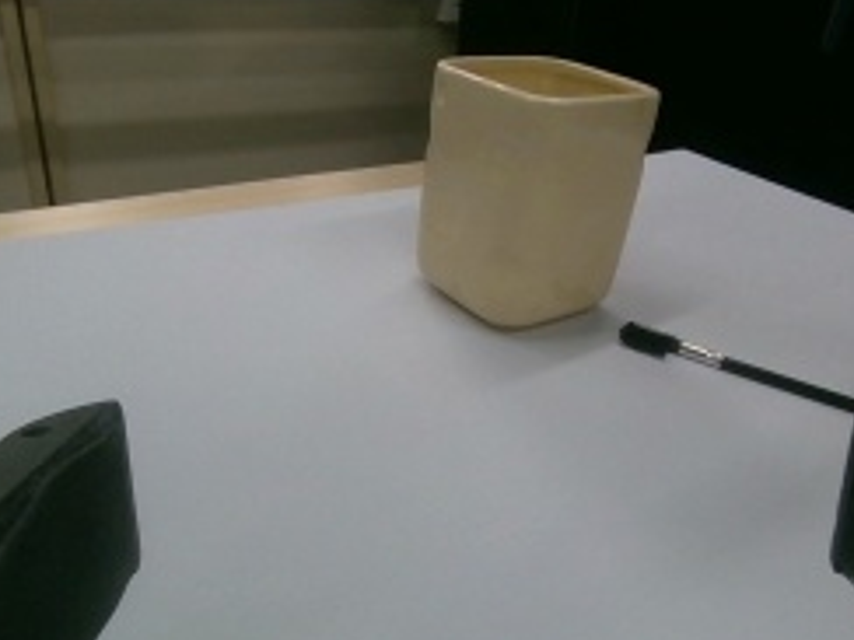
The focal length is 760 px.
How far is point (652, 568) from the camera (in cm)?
24.2
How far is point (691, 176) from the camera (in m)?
0.607
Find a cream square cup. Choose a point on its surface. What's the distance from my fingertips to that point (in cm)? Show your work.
Where the fingertips would meet: at (471, 432), depth ≈ 11.4 cm
Cream square cup: at (544, 120), depth ≈ 30.4 cm
Forward = object depth − fingertip depth = 30.4 − 11.4 = 19.0 cm
Right of the fingertips ≈ 4.5 cm
Down from the fingertips ≈ -11.3 cm
Distance = √(forward² + right² + down²) = √(19.0² + 4.5² + (-11.3)²) = 22.6 cm
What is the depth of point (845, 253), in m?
0.494
